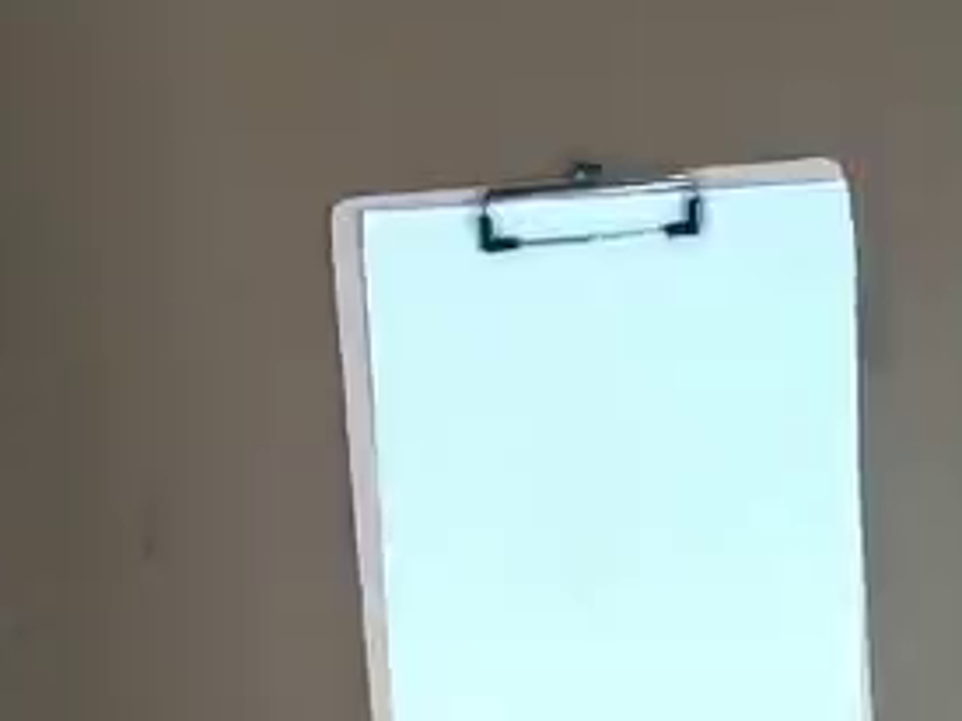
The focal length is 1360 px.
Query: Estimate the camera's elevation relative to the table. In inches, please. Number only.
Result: 24
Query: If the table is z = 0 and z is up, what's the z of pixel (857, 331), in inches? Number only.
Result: 0
